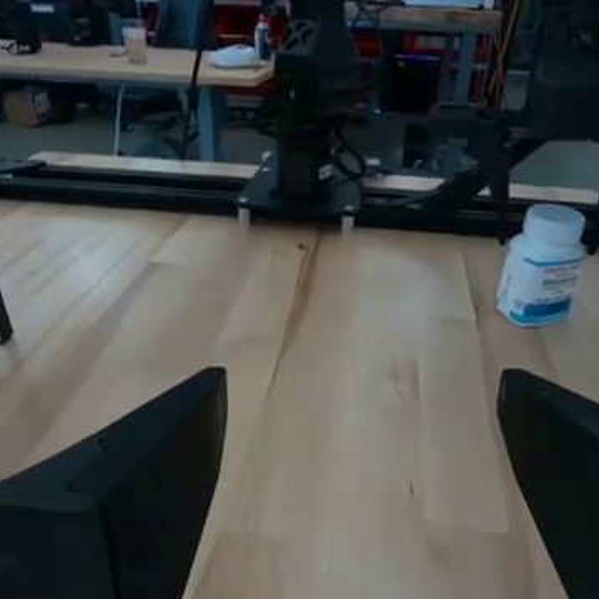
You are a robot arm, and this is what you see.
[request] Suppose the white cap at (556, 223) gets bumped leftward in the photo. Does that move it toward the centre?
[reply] yes
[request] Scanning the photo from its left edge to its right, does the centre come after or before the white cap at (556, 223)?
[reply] before
